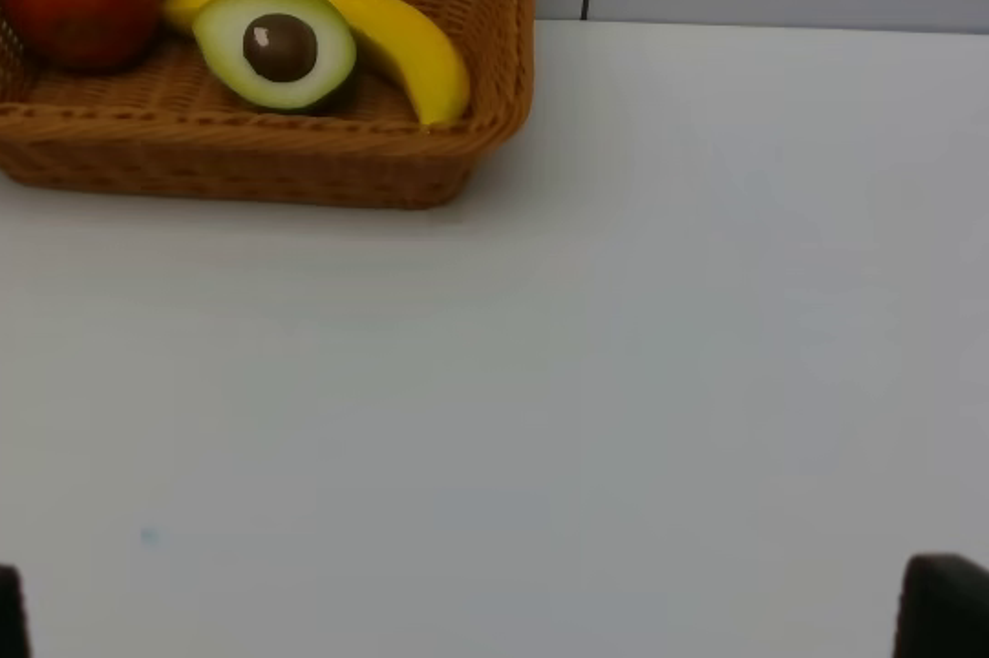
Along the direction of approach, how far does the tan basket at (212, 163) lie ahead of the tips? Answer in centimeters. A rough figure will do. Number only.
41

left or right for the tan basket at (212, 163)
left

